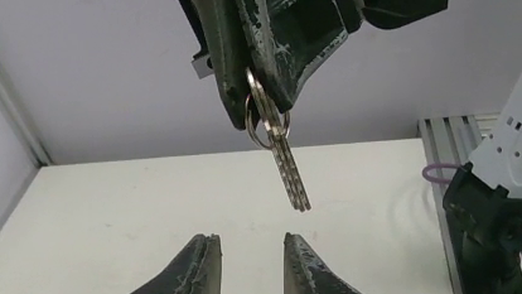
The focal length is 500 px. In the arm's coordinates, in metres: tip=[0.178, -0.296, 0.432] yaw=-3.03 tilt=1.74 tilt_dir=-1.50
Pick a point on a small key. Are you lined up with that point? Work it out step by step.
Small key: pixel (276, 131)
Where the gripper would land if it went straight down: below the picture
Offset right in the picture ≈ 0.013 m
Offset up in the picture ≈ 0.019 m
Picture right, in the arm's axes = (cos(yaw), sin(yaw)) = (cos(-3.03), sin(-3.03)) = (-0.994, -0.111)
Picture up, in the arm's axes = (-sin(yaw), cos(yaw)) = (0.111, -0.994)
Move = offset right × picture right + offset up × picture up = 0.013 × (-0.994, -0.111) + 0.019 × (0.111, -0.994) = (-0.011, -0.020) m
Goal = tip + move = (0.178, -0.296) + (-0.011, -0.020) = (0.167, -0.316) m
Distance to move = √((-0.011)² + (-0.020)²) = 0.023 m
Lined up (within 0.02 m)? 0.023 ≥ 0.02, so no
